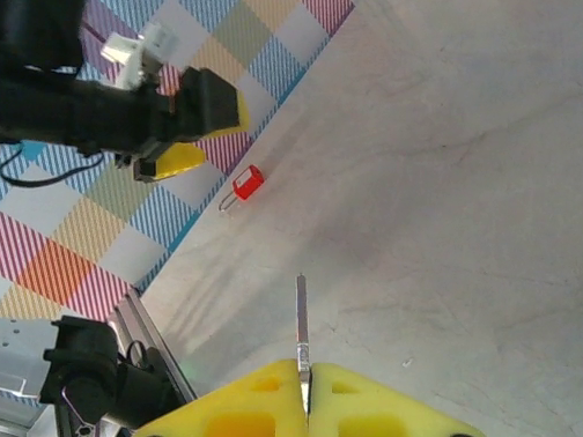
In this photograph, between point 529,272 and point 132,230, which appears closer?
point 529,272

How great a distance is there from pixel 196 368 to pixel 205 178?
39.2 cm

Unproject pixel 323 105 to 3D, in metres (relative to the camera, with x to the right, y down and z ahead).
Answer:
(0.050, -0.175, 0.705)

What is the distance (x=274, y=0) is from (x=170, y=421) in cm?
87.6

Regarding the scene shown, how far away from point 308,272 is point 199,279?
0.730 feet

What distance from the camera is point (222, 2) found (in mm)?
786

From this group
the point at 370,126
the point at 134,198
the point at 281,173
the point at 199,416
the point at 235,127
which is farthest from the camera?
the point at 134,198

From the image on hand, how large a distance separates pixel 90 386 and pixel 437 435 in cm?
46.6

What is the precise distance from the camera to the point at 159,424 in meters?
0.068

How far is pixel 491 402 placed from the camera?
294 millimetres

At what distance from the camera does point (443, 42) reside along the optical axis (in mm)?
575

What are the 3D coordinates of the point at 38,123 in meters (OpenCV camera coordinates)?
(-0.188, -0.071, 0.338)

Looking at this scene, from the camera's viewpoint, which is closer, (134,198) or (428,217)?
(428,217)

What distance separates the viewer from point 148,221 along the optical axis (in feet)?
2.645

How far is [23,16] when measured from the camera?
306 millimetres

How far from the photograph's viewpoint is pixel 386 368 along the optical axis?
1.189 feet

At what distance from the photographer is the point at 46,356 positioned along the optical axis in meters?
0.435
